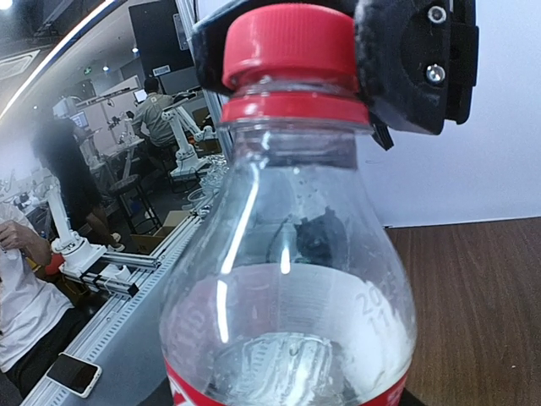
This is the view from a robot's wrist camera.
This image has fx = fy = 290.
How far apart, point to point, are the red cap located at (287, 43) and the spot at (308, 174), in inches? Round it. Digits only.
1

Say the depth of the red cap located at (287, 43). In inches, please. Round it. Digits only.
2

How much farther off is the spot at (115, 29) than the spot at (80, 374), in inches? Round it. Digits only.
108

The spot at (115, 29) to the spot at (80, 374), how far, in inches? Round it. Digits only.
172

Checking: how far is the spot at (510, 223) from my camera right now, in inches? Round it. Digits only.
20

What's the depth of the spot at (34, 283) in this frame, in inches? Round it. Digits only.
27

